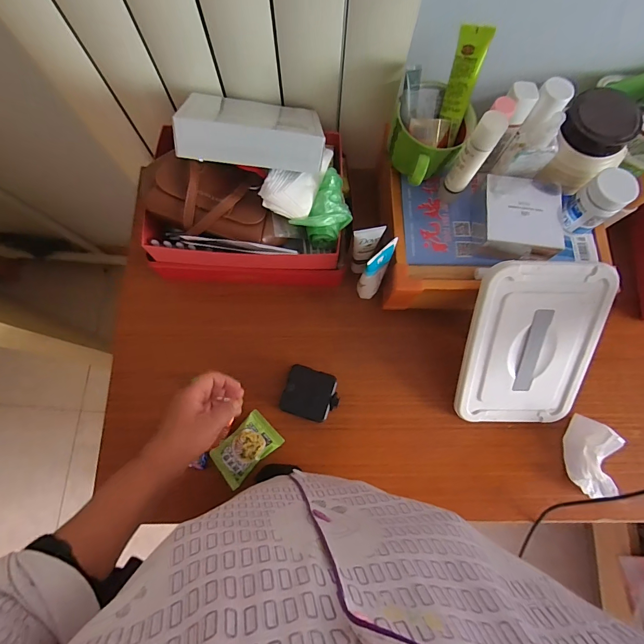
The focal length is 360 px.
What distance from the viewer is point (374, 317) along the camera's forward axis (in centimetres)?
59.2

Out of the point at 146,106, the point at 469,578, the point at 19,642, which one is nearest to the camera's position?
the point at 469,578

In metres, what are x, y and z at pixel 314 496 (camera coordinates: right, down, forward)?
(-0.006, 0.160, 0.329)

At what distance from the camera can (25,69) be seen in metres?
0.945

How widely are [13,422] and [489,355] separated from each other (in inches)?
60.51

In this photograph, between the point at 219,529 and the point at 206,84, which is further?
the point at 206,84

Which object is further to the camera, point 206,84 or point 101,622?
point 206,84

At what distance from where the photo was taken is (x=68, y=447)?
1255 mm

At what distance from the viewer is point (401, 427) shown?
550 millimetres

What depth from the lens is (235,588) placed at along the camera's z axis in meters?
0.199

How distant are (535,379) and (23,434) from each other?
156.6cm

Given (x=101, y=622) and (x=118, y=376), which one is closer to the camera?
(x=101, y=622)

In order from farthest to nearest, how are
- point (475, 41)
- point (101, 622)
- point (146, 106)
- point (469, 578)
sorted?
1. point (146, 106)
2. point (475, 41)
3. point (469, 578)
4. point (101, 622)

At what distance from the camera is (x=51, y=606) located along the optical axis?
0.272 metres

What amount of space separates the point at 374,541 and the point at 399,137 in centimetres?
45.6

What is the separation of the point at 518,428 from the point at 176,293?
579 mm

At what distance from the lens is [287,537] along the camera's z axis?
246 millimetres

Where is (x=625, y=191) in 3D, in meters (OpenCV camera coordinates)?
(0.387, -0.167, 0.458)

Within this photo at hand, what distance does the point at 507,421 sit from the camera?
21.50 inches

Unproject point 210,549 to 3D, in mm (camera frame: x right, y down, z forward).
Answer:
(-71, 145, 228)

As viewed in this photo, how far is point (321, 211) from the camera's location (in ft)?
1.589

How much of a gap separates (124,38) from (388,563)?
72.6 cm

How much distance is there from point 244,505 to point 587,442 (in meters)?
0.517
